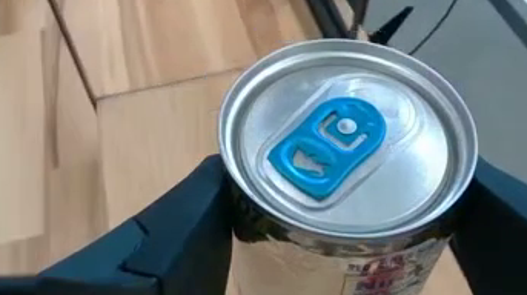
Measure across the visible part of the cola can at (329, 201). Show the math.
Physical size: about 4.0 cm
Edges: (235, 201), (457, 201)
Apparent size = 457 - 235 = 222 px
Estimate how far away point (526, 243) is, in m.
0.074
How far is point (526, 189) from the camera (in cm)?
8.6
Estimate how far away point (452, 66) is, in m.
1.612
